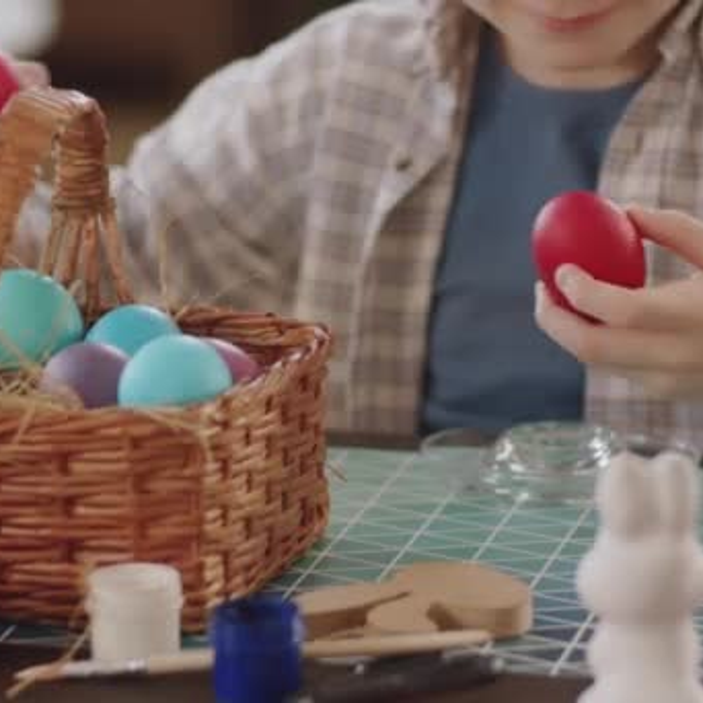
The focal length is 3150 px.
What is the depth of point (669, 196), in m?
1.70
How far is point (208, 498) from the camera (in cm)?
126.3
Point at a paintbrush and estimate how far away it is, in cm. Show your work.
Pixel: (208, 654)
Endpoints: (15, 675), (488, 638)
Apparent size = √((488 − 15)² + (675 − 638)²) = 474 px
Real size ≈ 18.6 cm
Depth = focal length × real size / apparent size = 3150 × 18.6 / 474 = 123.6 cm
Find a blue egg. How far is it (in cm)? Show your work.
Pixel: (173, 375)
Endpoints: (118, 385), (225, 364)
Apparent size = √((225 − 118)² + (385 − 364)²) = 109 px
Real size ≈ 4.4 cm
Depth = focal length × real size / apparent size = 3150 × 4.4 / 109 = 127.2 cm
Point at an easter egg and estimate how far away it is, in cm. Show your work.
Pixel: (586, 243)
Endpoints: (535, 223), (646, 266)
Apparent size = √((646 − 535)² + (266 − 223)²) = 119 px
Real size ≈ 5.1 cm
Depth = focal length × real size / apparent size = 3150 × 5.1 / 119 = 135.0 cm
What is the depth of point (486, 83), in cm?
174.7
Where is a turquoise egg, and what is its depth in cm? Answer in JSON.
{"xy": [27, 321], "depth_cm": 132.8}
